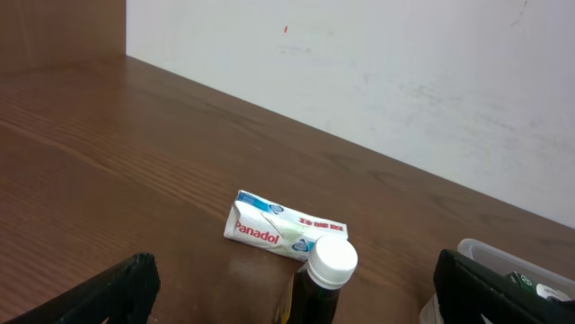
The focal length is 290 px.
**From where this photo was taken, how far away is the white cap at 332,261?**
~18.3cm

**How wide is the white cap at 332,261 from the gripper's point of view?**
~2.8cm

